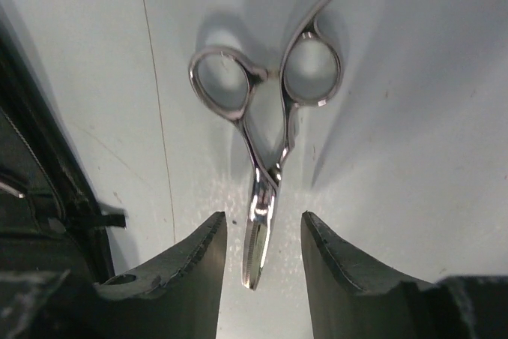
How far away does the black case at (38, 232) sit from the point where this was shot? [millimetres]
about 179 millimetres

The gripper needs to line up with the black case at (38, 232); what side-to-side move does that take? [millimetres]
left: 126 millimetres

